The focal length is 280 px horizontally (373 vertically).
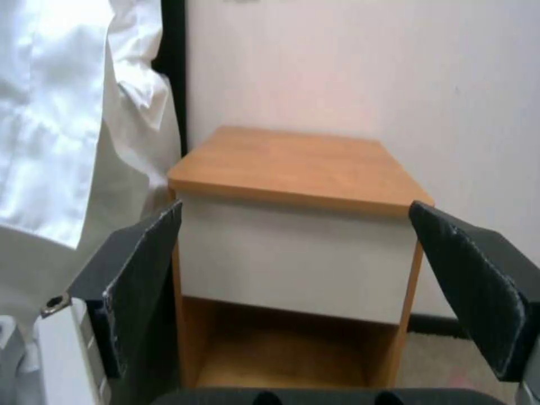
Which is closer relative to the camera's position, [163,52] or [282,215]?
[282,215]

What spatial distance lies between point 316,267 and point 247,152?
208 mm

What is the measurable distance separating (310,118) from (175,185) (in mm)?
405

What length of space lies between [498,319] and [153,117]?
50.5cm

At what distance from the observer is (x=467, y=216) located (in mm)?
720

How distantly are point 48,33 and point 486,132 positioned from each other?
0.828m

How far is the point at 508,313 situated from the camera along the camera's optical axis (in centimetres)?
7.2

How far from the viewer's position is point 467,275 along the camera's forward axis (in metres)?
0.088

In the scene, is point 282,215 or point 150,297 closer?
point 150,297

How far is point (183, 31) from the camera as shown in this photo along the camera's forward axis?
64.9cm

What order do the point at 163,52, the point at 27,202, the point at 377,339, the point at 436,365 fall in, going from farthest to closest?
the point at 436,365 > the point at 163,52 > the point at 377,339 > the point at 27,202

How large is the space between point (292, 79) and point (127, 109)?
0.386 metres

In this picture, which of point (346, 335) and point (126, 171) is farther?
point (346, 335)

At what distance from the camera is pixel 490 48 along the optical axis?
0.611m

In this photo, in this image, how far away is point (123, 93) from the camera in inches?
17.05

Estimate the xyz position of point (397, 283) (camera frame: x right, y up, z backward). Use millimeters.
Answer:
(195, -94, -417)

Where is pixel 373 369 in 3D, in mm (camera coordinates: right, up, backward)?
(212, -258, -557)

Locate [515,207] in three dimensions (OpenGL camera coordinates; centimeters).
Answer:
(63.5, -1.1, -70.1)

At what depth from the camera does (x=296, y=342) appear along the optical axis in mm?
683

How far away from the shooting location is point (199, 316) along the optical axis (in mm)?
577

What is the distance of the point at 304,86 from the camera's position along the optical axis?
2.212ft

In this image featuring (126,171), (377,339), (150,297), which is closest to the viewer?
(150,297)

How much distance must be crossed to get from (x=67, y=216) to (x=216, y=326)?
59.4cm
